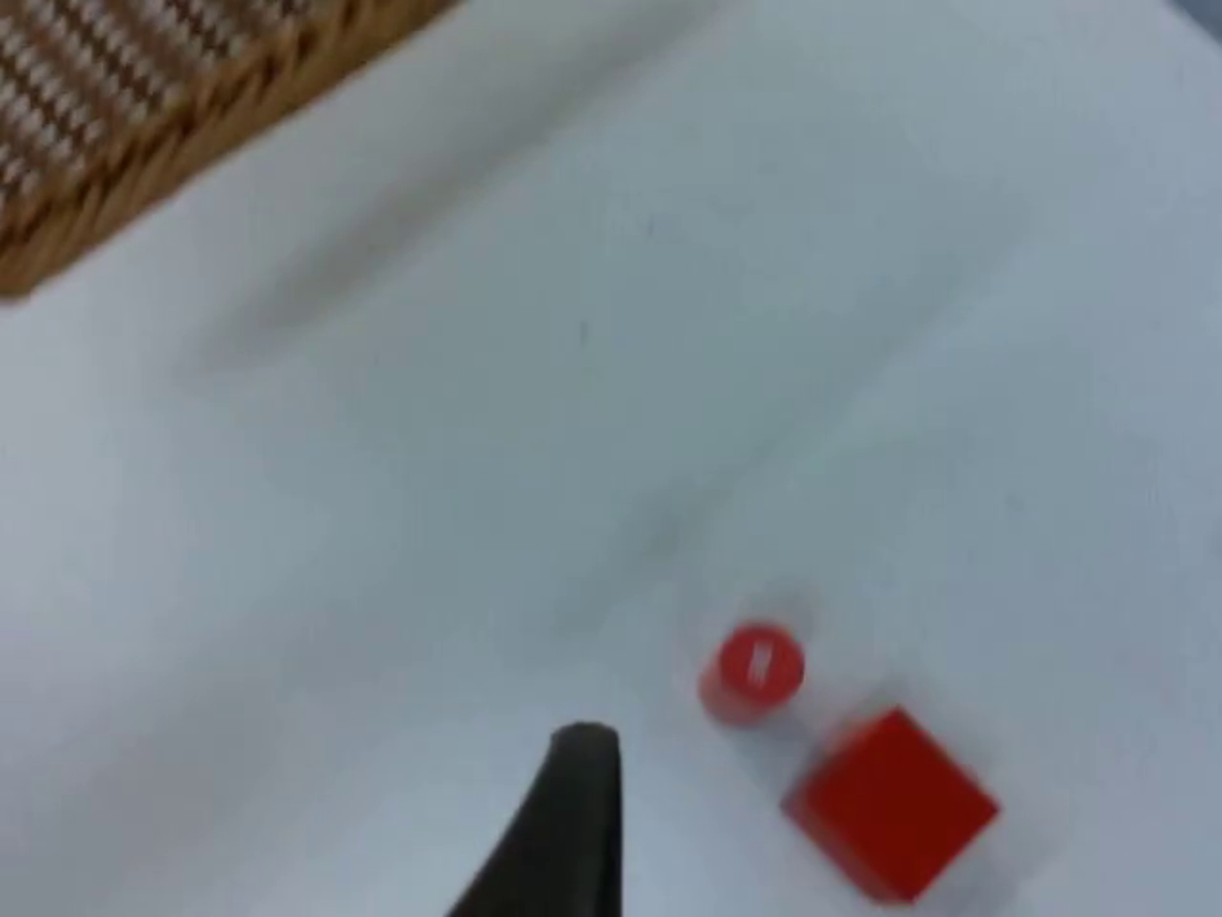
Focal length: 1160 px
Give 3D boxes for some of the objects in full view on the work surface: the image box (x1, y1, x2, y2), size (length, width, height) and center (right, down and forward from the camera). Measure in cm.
red cylinder: [699, 621, 804, 726]; [3.0, 2.8, 5.8]; [4.8, 8.0, 41.4] cm

